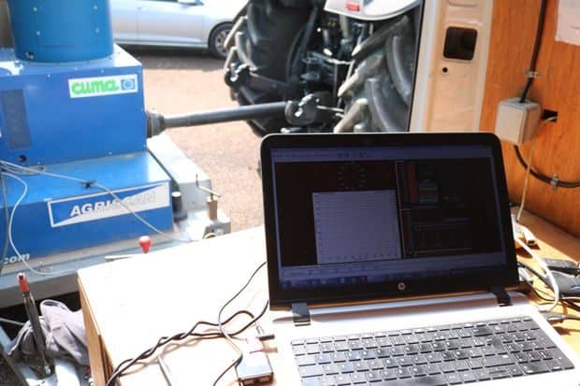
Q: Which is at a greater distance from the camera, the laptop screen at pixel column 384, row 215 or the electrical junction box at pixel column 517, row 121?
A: The electrical junction box is further.
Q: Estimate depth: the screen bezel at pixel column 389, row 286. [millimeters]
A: Its depth is about 1319 mm.
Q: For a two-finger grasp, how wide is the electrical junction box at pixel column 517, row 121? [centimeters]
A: About 8.6 cm, judging by the image.
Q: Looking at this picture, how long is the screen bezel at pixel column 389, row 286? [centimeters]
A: Estimated 37.6 cm.
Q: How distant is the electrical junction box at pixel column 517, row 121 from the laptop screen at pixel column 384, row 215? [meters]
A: 0.390 m
